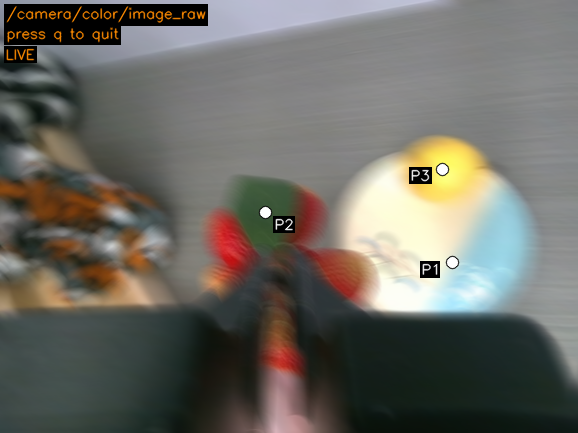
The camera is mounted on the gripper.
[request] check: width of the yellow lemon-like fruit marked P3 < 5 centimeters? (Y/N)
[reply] N
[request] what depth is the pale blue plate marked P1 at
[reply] Estimated at 40.4 centimeters.
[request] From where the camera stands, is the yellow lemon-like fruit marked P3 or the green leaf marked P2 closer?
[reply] It's the green leaf.
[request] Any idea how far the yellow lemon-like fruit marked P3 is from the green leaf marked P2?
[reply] 23.5 centimeters
